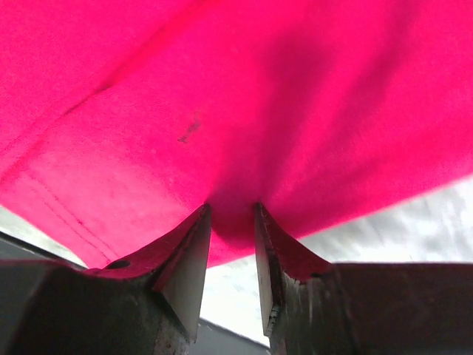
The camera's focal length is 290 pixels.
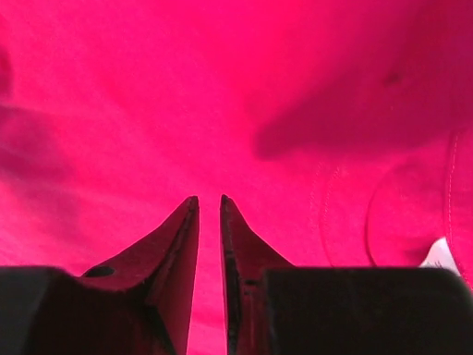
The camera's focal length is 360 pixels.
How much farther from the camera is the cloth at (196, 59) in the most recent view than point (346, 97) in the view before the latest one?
34 mm

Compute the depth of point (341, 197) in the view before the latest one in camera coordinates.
134 mm

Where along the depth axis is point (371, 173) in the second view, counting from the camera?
144 mm

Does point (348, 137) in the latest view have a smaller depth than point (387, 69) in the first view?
No

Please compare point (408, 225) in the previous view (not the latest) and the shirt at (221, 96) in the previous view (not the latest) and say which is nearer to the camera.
The shirt at (221, 96) in the previous view (not the latest)

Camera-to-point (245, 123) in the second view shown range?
153 mm

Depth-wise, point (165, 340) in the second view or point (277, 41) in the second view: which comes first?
Point (165, 340) in the second view

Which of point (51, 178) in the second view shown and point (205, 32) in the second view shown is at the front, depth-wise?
Point (205, 32) in the second view shown

